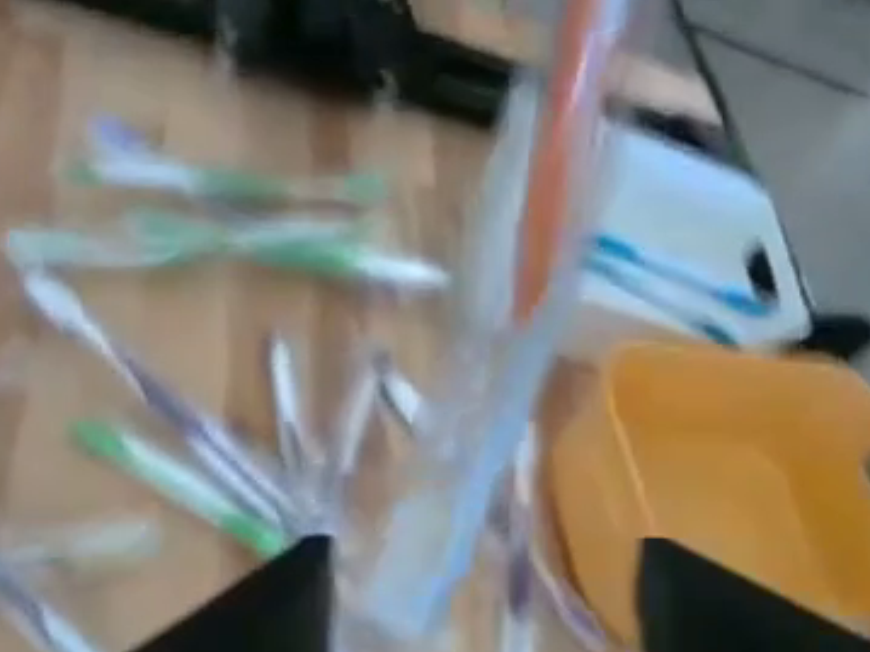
- my fingertips and the orange tray located at (733, 452), less than 85 centimetres apart? Answer in JSON.
- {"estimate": true}
